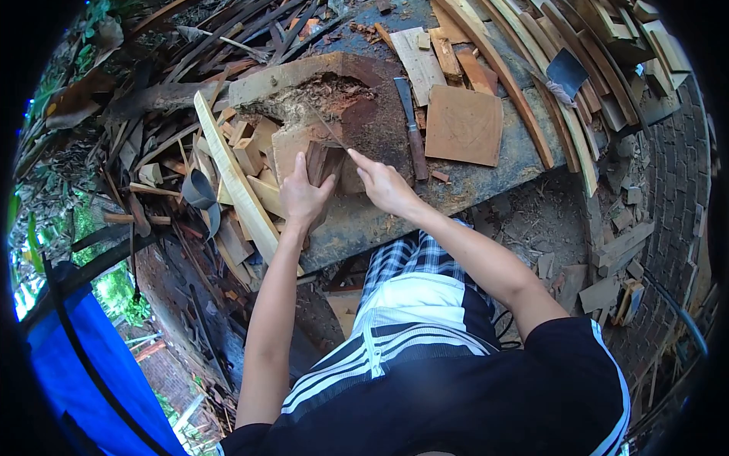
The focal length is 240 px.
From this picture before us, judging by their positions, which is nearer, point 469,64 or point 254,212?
point 469,64

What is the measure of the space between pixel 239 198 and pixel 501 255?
0.695 meters

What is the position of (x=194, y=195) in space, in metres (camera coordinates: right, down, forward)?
(-0.594, -0.112, 0.660)

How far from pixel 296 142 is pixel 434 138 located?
0.323 metres

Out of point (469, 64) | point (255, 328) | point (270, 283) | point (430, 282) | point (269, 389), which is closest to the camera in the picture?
point (269, 389)

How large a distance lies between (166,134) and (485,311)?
5.991 ft

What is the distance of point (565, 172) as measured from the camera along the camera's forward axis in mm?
896

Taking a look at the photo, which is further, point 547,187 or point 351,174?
point 547,187

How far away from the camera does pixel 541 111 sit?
435mm

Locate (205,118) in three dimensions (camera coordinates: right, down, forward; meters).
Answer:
(-0.491, -0.337, 0.547)

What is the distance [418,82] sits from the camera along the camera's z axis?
1.565ft

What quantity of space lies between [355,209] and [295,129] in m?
0.291

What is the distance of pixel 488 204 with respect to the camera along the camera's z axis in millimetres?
1090

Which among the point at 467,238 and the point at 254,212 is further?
the point at 254,212

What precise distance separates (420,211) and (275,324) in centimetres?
26.2

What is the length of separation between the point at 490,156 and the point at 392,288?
0.399 meters

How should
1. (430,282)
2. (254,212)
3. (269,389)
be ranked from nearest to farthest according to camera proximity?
1. (269,389)
2. (430,282)
3. (254,212)

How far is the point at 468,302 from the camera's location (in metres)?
0.342

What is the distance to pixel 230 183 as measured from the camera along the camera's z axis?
2.081 ft

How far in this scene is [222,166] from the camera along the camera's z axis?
2.007 feet

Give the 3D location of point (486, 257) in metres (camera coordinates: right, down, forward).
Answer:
(0.164, 0.039, 0.285)

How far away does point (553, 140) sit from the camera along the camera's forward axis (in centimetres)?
44.8

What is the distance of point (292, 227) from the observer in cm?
36.9
